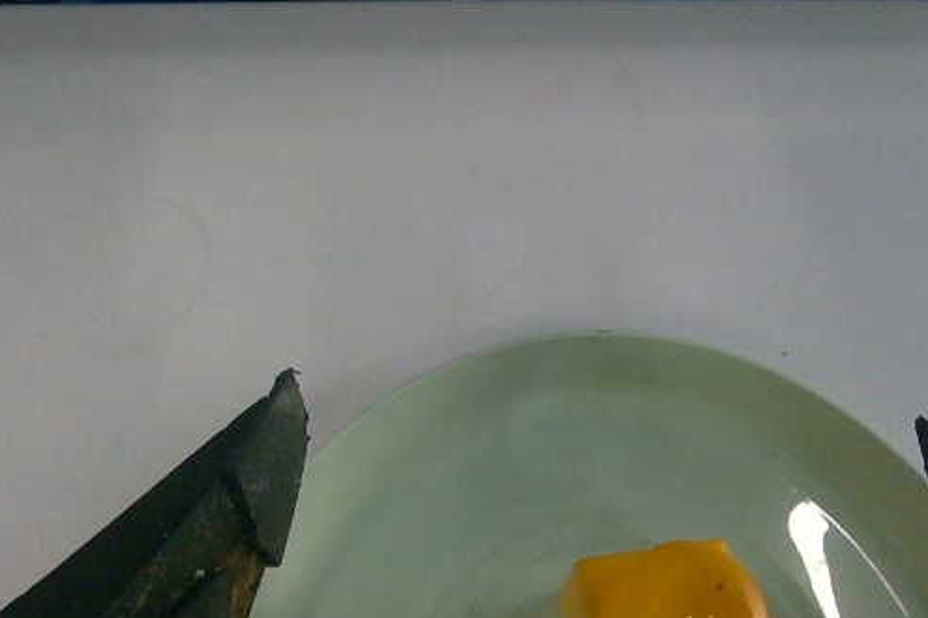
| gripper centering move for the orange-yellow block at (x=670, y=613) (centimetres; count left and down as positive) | (-1.3, 4.4) |
